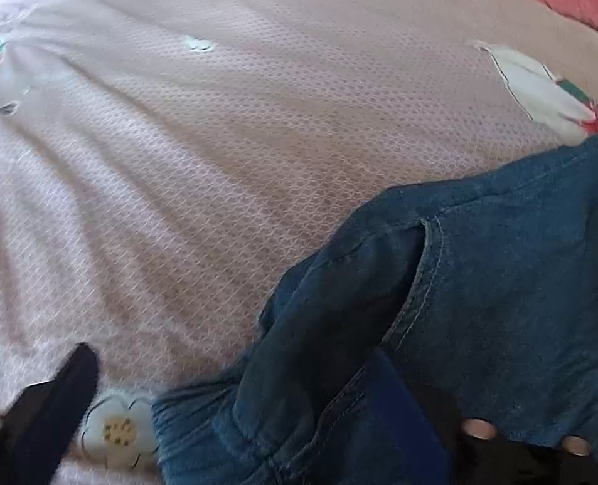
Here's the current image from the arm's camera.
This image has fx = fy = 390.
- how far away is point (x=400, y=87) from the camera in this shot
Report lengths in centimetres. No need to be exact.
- 22 centimetres
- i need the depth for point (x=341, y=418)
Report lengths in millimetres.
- 115 millimetres
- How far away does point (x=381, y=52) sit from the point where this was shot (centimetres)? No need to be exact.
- 25 centimetres
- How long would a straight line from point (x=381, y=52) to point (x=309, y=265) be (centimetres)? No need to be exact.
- 19 centimetres
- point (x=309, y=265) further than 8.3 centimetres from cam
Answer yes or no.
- yes
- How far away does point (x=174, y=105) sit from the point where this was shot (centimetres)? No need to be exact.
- 20 centimetres
